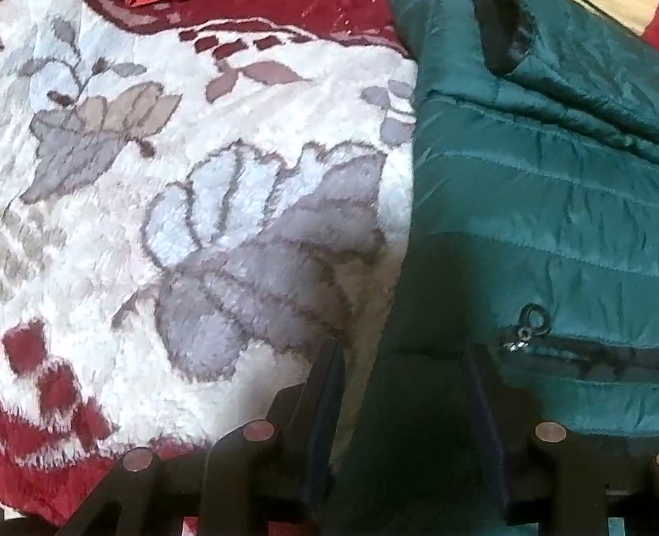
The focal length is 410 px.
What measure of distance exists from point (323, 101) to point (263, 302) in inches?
5.54

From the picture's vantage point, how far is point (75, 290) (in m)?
0.183

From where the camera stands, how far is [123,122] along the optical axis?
247 mm

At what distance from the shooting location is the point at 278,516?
0.069 meters

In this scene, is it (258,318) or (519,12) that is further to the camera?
(519,12)

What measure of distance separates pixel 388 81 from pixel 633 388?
0.237 meters

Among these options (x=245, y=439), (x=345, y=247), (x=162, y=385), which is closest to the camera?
(x=245, y=439)

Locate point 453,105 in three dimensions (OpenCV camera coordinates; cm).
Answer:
(6.6, -9.0, 20.7)

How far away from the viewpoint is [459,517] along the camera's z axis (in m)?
0.114

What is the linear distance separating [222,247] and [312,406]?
11.8 cm

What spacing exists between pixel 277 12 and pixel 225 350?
1.056ft

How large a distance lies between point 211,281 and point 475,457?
0.426ft

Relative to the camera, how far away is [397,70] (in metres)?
0.271

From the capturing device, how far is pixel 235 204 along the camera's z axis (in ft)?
0.663

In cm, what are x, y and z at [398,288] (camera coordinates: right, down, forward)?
(2.7, 0.8, 16.0)

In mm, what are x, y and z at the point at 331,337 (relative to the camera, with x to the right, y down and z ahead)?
(1, 28, 165)

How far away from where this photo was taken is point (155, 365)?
0.540ft

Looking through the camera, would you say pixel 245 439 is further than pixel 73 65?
No

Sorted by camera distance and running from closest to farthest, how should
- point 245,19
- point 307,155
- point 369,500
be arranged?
1. point 369,500
2. point 307,155
3. point 245,19

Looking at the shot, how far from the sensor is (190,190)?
209 mm

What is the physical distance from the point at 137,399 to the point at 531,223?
0.624 ft

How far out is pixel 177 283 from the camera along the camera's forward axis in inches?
7.13

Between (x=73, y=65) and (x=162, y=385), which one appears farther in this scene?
(x=73, y=65)
